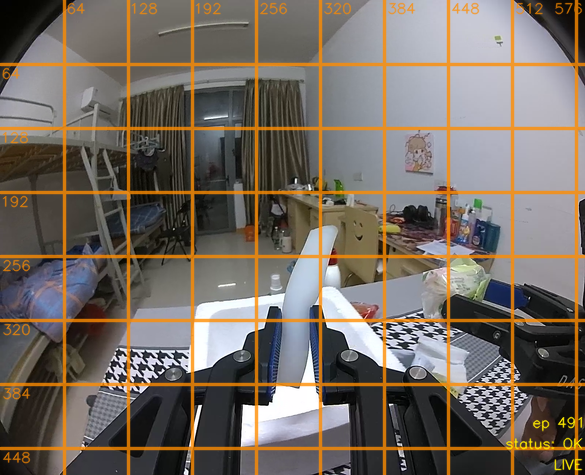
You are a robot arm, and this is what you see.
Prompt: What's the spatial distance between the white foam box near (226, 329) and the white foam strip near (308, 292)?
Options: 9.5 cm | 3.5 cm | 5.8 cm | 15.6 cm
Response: 15.6 cm

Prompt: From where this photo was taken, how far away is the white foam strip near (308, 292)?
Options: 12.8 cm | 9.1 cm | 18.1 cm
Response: 12.8 cm

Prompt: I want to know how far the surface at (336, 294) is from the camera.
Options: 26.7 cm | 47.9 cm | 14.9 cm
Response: 26.7 cm

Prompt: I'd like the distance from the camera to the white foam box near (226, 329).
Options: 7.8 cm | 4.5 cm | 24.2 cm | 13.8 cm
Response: 24.2 cm

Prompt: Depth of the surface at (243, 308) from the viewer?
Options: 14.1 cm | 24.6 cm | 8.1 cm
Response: 24.6 cm

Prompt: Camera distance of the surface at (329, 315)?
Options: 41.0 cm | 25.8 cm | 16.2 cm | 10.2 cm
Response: 25.8 cm

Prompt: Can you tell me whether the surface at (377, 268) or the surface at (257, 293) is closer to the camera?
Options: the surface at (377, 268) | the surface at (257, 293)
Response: the surface at (377, 268)

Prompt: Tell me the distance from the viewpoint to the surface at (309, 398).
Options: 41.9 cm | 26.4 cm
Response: 26.4 cm

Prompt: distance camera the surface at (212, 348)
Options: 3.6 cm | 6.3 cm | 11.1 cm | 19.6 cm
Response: 19.6 cm

